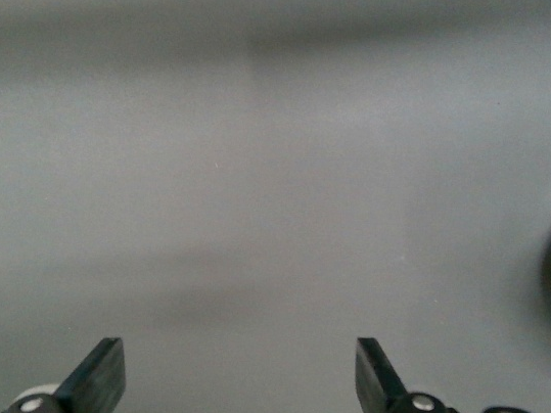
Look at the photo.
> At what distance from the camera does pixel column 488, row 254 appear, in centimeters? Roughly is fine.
The camera sees pixel column 488, row 254 at a depth of 59 cm.
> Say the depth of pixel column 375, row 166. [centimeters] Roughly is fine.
The distance between the lens and pixel column 375, row 166 is 58 cm.
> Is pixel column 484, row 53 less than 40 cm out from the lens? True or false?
false
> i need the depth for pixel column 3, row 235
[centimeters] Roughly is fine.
The z-distance from the camera to pixel column 3, row 235 is 61 cm.
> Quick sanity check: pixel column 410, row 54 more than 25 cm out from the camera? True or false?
true
